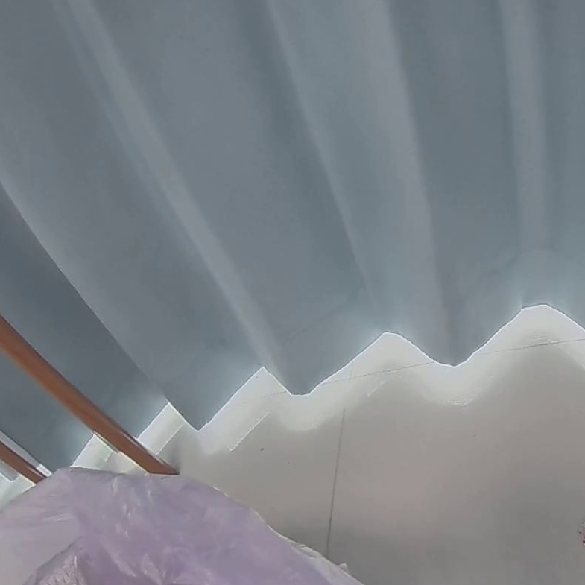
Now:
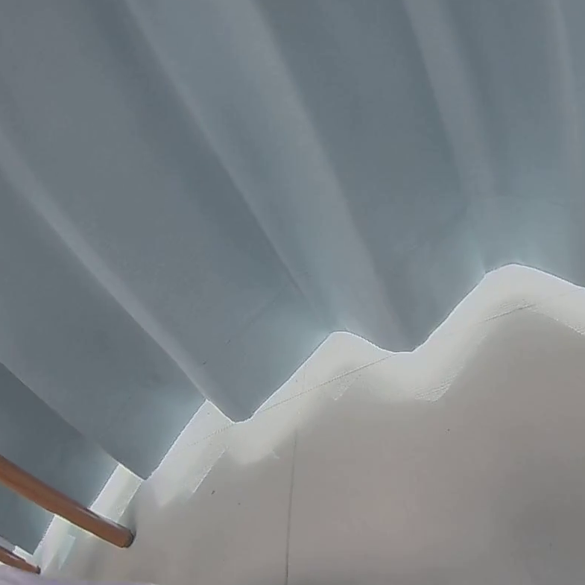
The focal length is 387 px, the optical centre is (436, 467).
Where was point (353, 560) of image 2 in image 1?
[388, 522]
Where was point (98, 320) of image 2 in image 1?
[184, 283]
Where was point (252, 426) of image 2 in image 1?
[306, 400]
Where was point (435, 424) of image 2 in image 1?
[464, 428]
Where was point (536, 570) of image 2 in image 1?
[525, 550]
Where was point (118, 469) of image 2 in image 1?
[165, 413]
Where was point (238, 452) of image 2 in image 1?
[287, 419]
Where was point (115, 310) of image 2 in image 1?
[200, 277]
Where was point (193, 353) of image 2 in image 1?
[271, 331]
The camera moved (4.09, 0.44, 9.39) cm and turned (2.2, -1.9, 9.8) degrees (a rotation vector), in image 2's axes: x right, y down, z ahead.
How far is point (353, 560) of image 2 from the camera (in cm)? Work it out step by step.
In image 1: (388, 522)
Lens distortion: small
Corrected for the turn = (388, 522) rotated by (-2.2, 1.9, -9.8) degrees = (412, 543)
Parallax in x = 412 - 353 = 59 px
Pixels from centre = 412 - 436 = -24 px
Depth = (focal length × move right - pixels from centre × move ahead) / parallax = (387 × 4.09 - (-24) × 9.39) / 59 = (1582.83 - (-225.36)) / 59 = 1808.19 / 59 = 30.6 cm
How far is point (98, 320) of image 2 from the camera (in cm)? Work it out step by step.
In image 1: (184, 283)
Lens distortion: too large to triangulate
Depth by eye ≈ 32.7 cm
